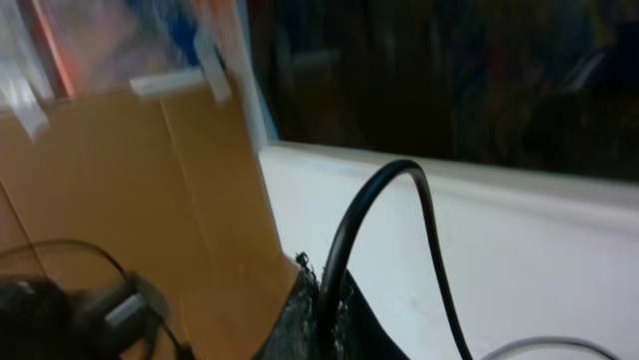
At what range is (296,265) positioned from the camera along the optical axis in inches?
40.03

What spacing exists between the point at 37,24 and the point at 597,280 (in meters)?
1.14

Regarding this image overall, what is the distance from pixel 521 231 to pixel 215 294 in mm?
847

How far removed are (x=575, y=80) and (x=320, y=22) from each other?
71.3cm

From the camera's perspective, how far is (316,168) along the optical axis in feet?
2.38

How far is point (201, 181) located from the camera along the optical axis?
95.8 centimetres

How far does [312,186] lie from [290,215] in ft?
0.65

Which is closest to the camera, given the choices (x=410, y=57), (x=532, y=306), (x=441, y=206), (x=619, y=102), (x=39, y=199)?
(x=532, y=306)

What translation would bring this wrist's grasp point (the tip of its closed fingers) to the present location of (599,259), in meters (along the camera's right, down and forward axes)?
(0.255, 0.038, 0.194)

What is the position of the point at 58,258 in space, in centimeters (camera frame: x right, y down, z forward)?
(-65.5, 20.2, 81.3)

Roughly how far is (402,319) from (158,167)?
734 millimetres

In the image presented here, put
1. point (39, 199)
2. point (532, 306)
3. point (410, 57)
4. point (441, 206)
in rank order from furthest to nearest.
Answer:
1. point (410, 57)
2. point (39, 199)
3. point (441, 206)
4. point (532, 306)

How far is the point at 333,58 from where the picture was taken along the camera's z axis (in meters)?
1.02

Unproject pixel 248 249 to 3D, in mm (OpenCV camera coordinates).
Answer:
(-221, 228, 1047)

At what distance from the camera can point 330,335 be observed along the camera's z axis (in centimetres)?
6.4

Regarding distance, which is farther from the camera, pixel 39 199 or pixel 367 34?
pixel 367 34

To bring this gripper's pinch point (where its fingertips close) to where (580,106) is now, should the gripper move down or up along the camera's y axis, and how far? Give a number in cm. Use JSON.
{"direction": "up", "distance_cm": 20.1}

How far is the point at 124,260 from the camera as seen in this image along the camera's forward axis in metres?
0.88

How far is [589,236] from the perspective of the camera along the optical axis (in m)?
0.29

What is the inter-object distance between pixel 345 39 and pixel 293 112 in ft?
0.93

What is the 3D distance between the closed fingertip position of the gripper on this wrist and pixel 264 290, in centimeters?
88.7

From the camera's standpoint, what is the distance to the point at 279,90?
104.3 cm

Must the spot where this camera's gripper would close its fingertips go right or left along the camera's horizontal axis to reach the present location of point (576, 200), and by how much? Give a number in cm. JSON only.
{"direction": "right", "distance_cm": 24.0}

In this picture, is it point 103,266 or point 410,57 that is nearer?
point 103,266

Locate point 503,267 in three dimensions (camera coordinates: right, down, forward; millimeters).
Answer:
(216, 102, 372)

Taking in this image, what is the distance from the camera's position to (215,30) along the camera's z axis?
960 millimetres

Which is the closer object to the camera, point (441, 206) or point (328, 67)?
point (441, 206)
